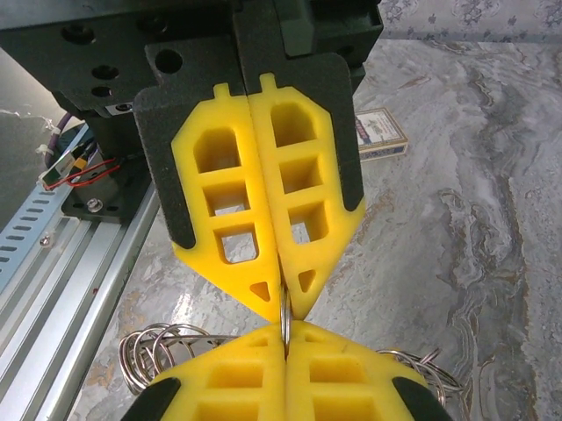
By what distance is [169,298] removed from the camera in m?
0.273

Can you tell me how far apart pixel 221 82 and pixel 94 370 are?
247 mm

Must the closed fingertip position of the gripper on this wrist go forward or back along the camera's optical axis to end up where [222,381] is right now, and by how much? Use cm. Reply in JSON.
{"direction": "back", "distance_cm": 2.0}

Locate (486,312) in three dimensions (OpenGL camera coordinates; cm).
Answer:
(15.4, -7.7, -25.6)

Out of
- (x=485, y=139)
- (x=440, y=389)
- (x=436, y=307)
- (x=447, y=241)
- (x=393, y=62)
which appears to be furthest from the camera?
(x=393, y=62)

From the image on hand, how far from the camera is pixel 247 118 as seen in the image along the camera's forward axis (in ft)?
0.269

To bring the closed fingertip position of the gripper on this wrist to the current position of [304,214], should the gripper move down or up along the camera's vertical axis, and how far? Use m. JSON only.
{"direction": "up", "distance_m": 0.034}

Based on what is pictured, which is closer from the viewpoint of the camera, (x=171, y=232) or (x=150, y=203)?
(x=171, y=232)

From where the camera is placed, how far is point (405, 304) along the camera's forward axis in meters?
0.263

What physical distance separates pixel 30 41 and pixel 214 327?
0.221 metres

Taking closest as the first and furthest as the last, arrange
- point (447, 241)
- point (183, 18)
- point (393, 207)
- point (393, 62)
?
point (183, 18) → point (447, 241) → point (393, 207) → point (393, 62)

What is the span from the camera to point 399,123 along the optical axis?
15.50 inches

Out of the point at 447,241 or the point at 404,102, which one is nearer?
the point at 447,241

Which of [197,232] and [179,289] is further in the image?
[179,289]

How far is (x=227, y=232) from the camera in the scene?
0.292 ft

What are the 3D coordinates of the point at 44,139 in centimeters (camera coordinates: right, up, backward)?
(-27.9, 8.5, -39.9)

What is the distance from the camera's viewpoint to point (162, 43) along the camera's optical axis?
8.1 centimetres

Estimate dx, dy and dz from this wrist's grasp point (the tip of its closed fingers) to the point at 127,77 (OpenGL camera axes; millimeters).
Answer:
(-44, 72, 0)

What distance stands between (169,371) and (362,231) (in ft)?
0.836

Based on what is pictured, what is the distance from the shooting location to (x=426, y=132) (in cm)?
38.2

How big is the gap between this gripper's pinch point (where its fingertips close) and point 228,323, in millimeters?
178

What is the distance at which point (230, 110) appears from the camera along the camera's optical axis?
0.081 metres

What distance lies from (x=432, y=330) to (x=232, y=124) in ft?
0.770

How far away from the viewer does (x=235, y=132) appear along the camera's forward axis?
0.268 feet

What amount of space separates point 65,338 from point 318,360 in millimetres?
262

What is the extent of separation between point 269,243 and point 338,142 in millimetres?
31

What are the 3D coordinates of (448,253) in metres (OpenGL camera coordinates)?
(0.140, -0.036, -0.289)
